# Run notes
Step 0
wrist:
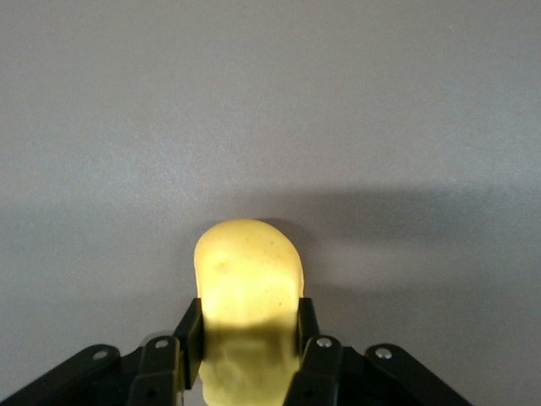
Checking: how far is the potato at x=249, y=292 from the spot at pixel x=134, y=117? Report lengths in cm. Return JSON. {"result_cm": 11.3}
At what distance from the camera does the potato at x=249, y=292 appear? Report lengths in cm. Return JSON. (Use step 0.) {"result_cm": 14.3}
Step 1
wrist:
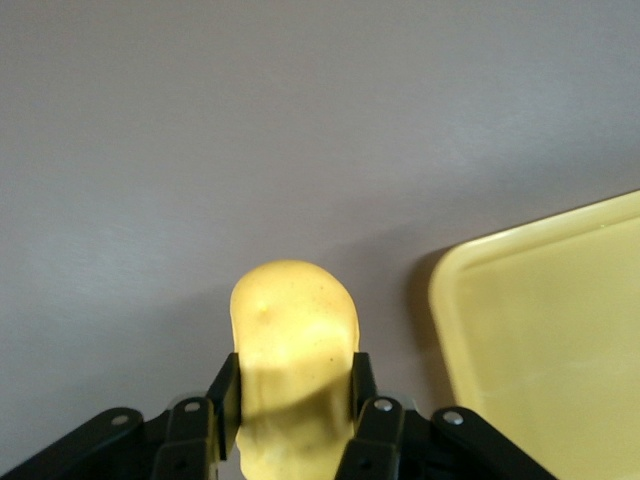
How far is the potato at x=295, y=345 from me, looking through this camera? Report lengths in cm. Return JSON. {"result_cm": 14.2}
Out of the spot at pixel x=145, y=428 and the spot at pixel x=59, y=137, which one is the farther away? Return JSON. {"result": "spot at pixel x=59, y=137"}
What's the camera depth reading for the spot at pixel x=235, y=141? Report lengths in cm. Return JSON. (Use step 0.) {"result_cm": 17.7}
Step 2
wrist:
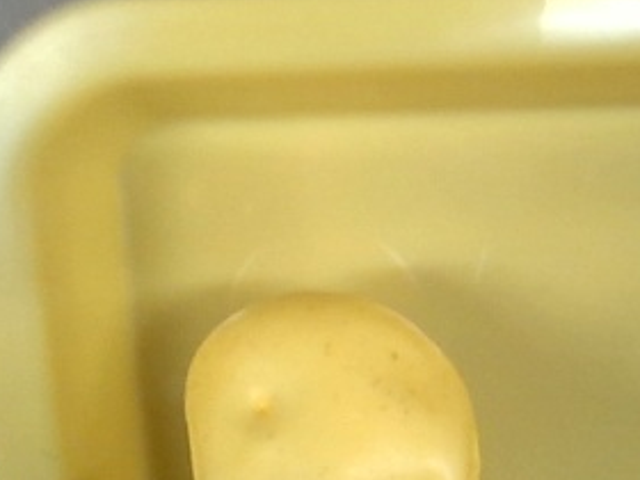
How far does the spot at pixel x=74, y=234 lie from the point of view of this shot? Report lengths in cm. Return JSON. {"result_cm": 19.6}
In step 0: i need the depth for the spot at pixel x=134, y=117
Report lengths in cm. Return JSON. {"result_cm": 18.0}
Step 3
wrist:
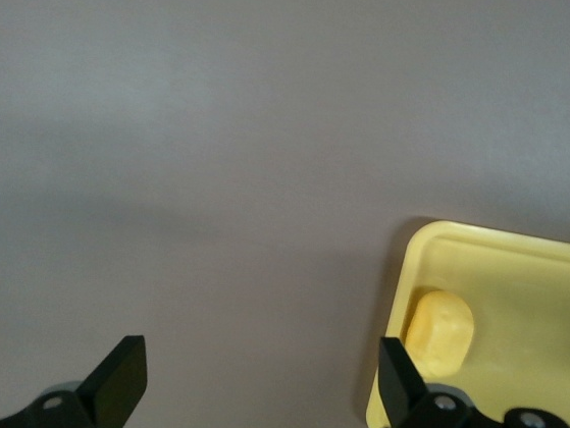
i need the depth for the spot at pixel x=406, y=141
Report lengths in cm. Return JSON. {"result_cm": 40.0}
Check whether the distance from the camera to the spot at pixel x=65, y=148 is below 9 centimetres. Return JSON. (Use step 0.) {"result": false}
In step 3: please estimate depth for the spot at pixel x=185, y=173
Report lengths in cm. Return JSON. {"result_cm": 43.3}
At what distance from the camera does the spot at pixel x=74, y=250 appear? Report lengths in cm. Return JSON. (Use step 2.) {"result_cm": 19.6}
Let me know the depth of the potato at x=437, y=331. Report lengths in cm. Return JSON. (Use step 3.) {"result_cm": 39.1}
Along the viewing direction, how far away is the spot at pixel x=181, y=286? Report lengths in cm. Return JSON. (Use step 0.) {"result_cm": 17.9}
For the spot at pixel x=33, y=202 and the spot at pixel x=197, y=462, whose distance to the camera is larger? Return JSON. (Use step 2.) {"result": "spot at pixel x=33, y=202"}
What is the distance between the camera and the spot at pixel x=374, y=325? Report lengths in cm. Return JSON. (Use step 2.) {"result_cm": 16.0}
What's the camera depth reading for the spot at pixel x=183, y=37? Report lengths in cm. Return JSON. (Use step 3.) {"result_cm": 40.7}
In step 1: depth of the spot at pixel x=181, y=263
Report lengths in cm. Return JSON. {"result_cm": 28.8}
